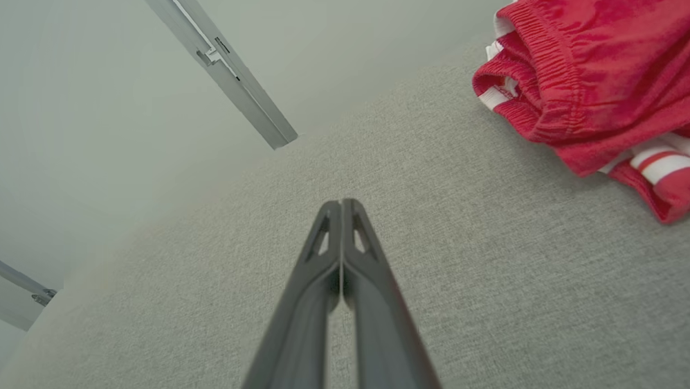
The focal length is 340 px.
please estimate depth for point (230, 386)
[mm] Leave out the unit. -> 224
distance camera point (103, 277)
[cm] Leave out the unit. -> 47.7
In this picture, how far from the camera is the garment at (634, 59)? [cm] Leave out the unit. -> 15.1
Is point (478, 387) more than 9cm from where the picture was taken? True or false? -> true
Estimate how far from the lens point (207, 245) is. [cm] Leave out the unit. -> 36.2
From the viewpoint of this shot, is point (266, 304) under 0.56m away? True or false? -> true
